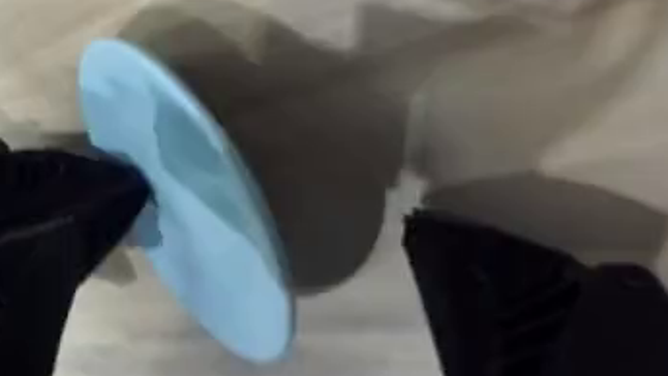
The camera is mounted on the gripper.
the plate seen at <190, 221> camera range (mm) = 231
the spot at <150, 266> z-depth (mm) = 290
the spot at <481, 61> compared to the spot at <175, 227>, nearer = spot at <481, 61>
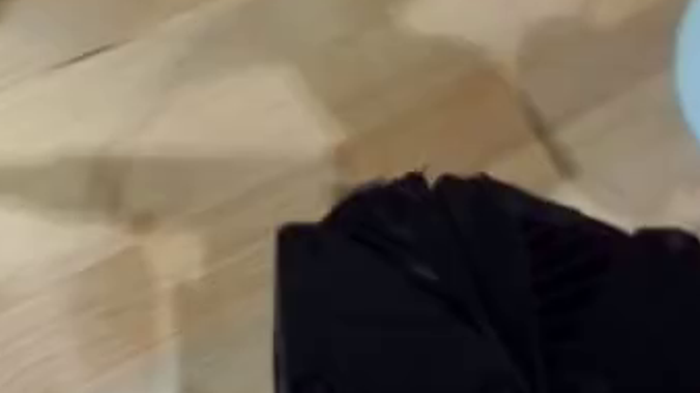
the spot at <77, 152> camera range (mm) = 338
the spot at <102, 387> z-depth (mm) = 334
the spot at <510, 174> compared to the spot at <502, 325>, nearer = spot at <502, 325>
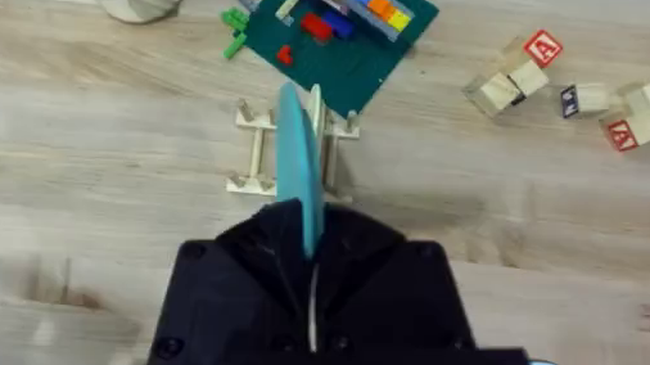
the wooden dish rack seen at <256, 148> camera range (mm) = 475
the spot at <263, 166> z-depth (mm) = 480
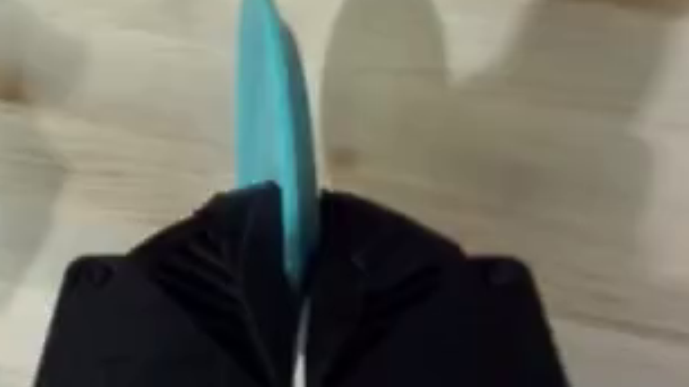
the spot at <645, 82> camera range (mm) = 351
the spot at <354, 124> z-depth (mm) = 372
